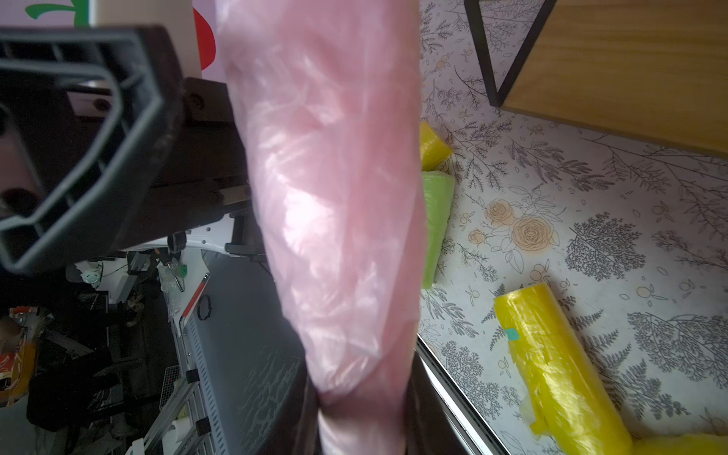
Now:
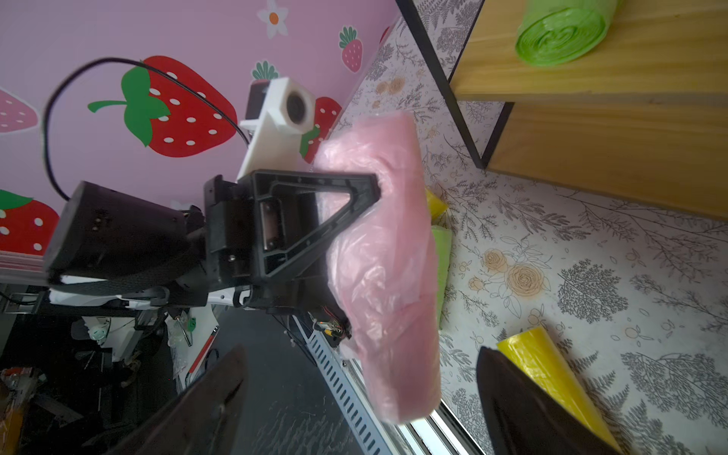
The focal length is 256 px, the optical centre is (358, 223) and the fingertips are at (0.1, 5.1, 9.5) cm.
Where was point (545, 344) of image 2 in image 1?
[547, 301]
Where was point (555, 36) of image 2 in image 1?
out of view
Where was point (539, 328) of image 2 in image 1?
[542, 284]
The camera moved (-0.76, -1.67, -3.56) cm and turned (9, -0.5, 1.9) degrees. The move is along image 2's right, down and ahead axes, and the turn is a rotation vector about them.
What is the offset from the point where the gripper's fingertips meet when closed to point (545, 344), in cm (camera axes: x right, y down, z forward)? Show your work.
Same point in image 1: (547, 301)
Lens distortion: small
With the camera's turn undone = (547, 301) rotated by (-9, 0.5, -1.9) degrees = (566, 341)
Shift in x = 566 - 545 = 21 px
Pixels from centre = 566 - 358 = 208 px
Depth = (focal length · move right - pixels from centre · move ahead) / shift = (256 · (-0.76) - 208 · (-3.56)) / 21 = (-194.56 - (-740.48)) / 21 = 545.92 / 21 = 26.0 cm
Right of the camera ≈ 19.0 cm
Down from the camera ≈ 11.6 cm
From the fingertips = (right, down, depth) - fingertips = (19.0, 11.6, 26.0) - (0.1, 5.1, 9.5) = (18.9, 6.5, 16.5) cm
Would the fingertips close on that exact spot? no
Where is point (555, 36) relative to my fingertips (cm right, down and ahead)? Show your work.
Same point in image 1: out of view, so can't triangulate
Depth ≈ 18.0 cm
Right of the camera ≈ 13.9 cm
Down from the camera ≈ -12.3 cm
From the fingertips = (right, down, depth) - fingertips = (13.9, -12.3, 18.0) - (0.1, 5.1, 9.5) = (13.8, -17.4, 8.5) cm
Would the fingertips close on that exact spot? no
